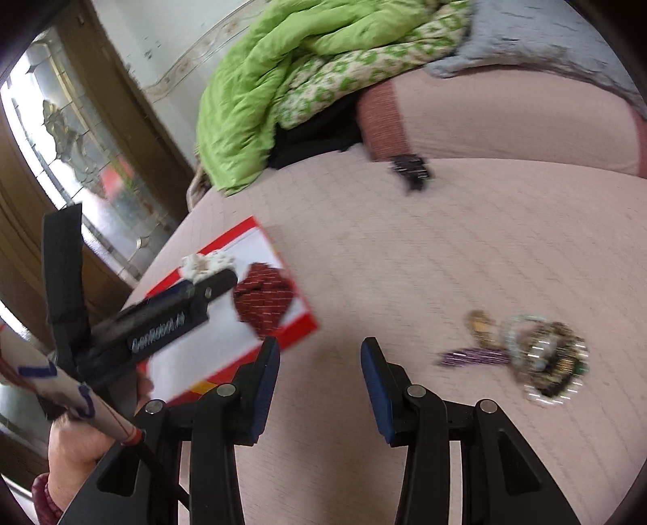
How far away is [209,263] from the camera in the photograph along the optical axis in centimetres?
34.3

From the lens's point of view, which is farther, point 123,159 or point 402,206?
point 123,159

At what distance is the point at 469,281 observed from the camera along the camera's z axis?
21.6 cm

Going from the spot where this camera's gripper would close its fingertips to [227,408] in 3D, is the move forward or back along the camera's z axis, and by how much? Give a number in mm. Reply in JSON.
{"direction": "back", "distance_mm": 60}

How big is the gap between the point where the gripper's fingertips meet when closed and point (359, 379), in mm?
93

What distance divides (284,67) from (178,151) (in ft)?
2.361

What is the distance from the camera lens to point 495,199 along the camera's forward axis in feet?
0.880

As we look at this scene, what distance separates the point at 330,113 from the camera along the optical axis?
46.8 centimetres

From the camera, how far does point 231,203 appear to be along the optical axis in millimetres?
554

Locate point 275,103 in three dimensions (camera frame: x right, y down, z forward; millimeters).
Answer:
(-109, -438, 504)

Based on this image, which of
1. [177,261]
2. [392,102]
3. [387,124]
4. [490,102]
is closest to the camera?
[490,102]

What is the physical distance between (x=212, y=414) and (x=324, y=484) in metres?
0.148

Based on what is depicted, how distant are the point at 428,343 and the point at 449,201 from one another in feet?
0.698

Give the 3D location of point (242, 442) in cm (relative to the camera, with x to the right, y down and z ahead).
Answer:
(-2.5, 5.3, 6.4)

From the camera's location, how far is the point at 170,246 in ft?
1.885

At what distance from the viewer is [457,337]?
188 millimetres

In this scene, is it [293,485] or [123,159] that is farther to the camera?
[123,159]

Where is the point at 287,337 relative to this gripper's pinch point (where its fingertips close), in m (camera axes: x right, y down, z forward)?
(-0.031, 0.019, 0.100)

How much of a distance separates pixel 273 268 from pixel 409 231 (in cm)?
17.2

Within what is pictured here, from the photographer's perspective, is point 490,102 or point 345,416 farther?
point 490,102

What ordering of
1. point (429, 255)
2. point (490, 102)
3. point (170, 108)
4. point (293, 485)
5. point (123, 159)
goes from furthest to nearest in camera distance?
point (170, 108)
point (123, 159)
point (490, 102)
point (429, 255)
point (293, 485)

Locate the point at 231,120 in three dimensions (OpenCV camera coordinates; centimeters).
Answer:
(-21.1, -38.2, 48.3)

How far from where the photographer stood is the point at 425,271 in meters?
0.246

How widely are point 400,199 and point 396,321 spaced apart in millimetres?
203

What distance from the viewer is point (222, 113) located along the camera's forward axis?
0.510 m

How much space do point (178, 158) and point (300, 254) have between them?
3.214ft

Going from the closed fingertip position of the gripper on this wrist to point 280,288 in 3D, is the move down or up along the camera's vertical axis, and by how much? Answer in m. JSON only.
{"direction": "up", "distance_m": 0.025}
